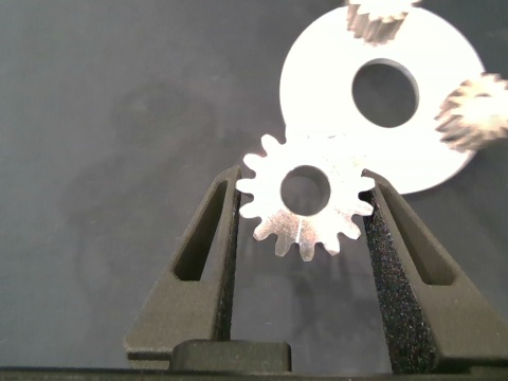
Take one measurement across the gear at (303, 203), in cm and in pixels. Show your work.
Physical size: about 3.6 cm
Endpoints: (302, 258), (306, 139)
Apparent size = sqrt((306 - 302)^2 + (258 - 139)^2) = 119 px
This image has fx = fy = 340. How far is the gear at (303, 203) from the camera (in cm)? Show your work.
Depth = focal length * physical size / apparent size = 340 * 3.6 / 119 = 10.3 cm
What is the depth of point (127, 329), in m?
0.211
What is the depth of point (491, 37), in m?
0.248
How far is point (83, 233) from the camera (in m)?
0.219
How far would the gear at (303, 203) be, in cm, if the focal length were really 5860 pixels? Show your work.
Depth = focal length * physical size / apparent size = 5860 * 3.6 / 119 = 177.3 cm
